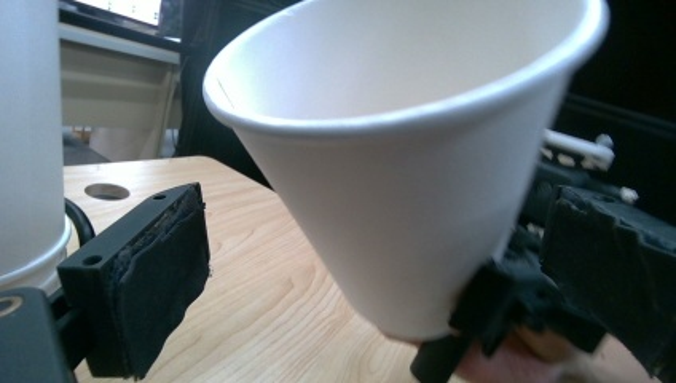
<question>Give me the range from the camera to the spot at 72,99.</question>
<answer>~1.400m</answer>
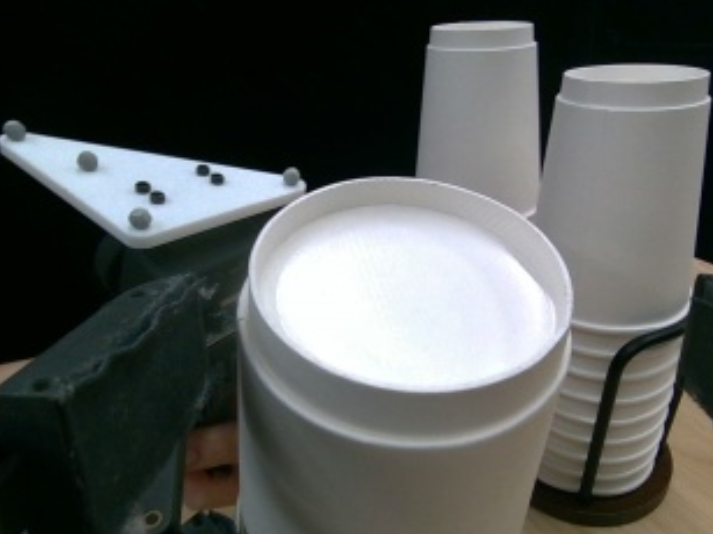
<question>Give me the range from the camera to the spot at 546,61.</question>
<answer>~1.374m</answer>
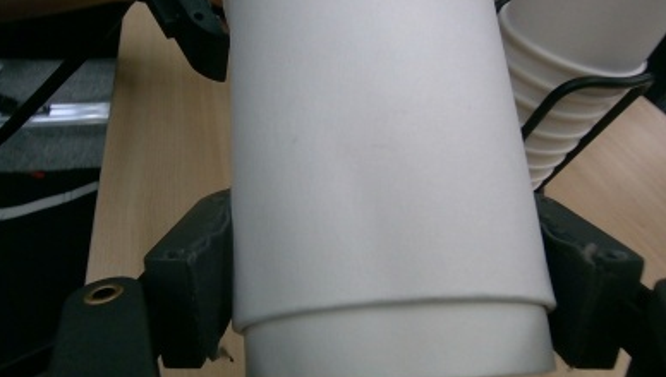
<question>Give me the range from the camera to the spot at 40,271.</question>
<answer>~0.303m</answer>
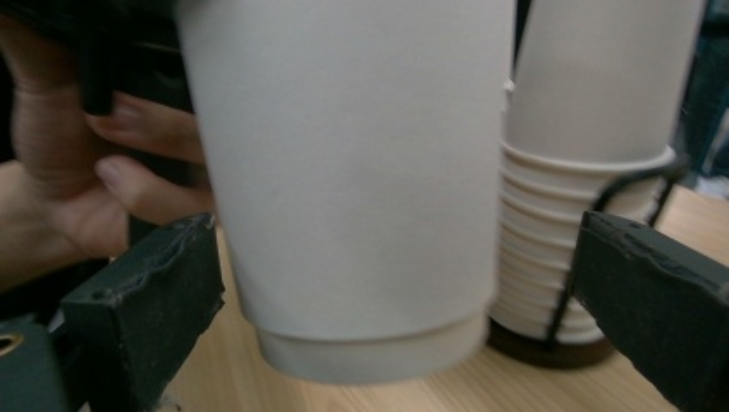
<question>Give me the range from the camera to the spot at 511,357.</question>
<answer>~0.233m</answer>
